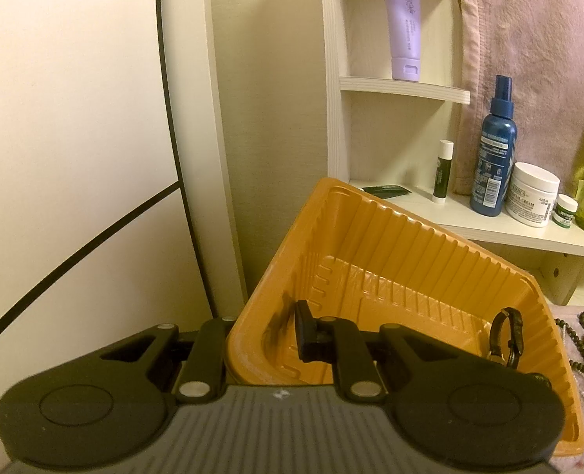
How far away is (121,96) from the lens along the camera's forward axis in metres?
0.245

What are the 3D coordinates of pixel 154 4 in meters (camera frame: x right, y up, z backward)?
(-0.165, 0.284, -0.243)

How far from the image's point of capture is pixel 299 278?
162 mm

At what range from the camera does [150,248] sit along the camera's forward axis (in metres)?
0.330

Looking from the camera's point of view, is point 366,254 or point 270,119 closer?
point 366,254

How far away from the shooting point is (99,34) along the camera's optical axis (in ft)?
0.619

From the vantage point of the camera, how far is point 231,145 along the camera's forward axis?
0.380 metres

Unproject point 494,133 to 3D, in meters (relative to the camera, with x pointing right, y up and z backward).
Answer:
(0.206, 0.103, -0.230)

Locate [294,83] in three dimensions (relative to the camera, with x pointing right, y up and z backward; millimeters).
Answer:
(4, 186, -321)

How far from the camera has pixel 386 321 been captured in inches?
8.78

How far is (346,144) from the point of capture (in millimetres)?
296

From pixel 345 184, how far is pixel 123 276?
25.4 centimetres

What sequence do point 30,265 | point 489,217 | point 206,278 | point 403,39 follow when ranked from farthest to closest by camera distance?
point 206,278, point 489,217, point 403,39, point 30,265

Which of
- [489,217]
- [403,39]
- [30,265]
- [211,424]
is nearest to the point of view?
[211,424]

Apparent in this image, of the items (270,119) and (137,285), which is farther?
(270,119)

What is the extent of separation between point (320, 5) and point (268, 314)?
33.4 centimetres

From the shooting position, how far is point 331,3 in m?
0.187

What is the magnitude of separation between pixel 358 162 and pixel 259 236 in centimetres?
19.5

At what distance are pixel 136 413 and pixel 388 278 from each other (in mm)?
255

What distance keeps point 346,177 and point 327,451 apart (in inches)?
12.12

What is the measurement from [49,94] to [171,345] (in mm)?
241

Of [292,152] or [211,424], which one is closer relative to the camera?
[211,424]

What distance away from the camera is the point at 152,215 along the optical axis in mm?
328
